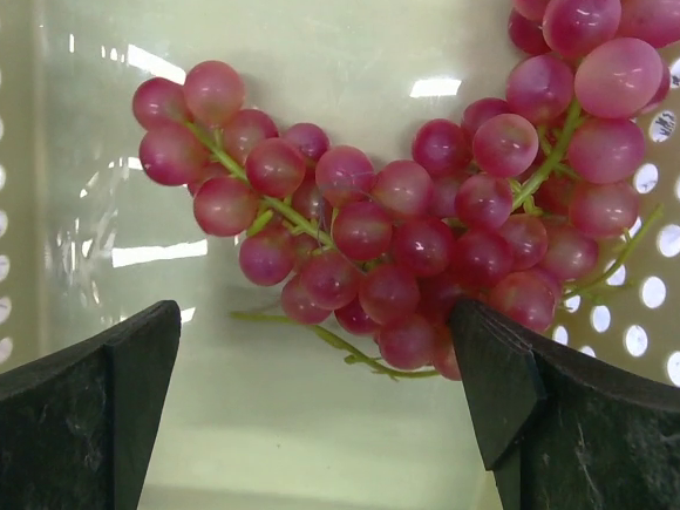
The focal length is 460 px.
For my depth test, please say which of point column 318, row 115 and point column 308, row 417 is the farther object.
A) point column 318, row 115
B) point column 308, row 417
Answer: B
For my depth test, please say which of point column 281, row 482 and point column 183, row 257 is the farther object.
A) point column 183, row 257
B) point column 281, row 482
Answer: B
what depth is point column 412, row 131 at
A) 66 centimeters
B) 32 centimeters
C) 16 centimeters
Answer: C
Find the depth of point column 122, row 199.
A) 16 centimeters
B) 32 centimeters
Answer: A
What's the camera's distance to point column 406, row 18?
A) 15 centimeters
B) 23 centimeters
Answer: A
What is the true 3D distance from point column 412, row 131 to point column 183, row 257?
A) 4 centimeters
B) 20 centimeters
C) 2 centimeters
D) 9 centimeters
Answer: D
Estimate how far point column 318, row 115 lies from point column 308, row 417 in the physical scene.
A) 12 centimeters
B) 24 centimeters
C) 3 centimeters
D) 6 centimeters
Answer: A
